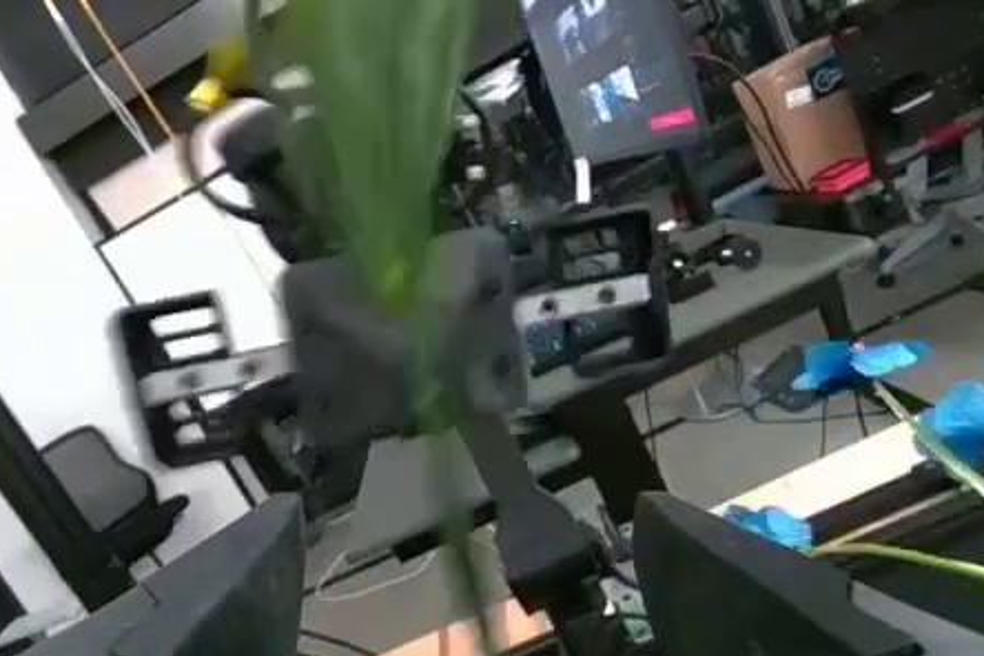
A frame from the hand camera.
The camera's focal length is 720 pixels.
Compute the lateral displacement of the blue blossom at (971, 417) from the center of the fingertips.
right 0.149 meters

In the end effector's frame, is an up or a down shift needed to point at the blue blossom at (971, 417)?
down

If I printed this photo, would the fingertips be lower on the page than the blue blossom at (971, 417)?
yes

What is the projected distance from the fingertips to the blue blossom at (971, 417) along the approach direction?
0.094 meters

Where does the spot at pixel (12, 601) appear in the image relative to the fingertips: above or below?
below

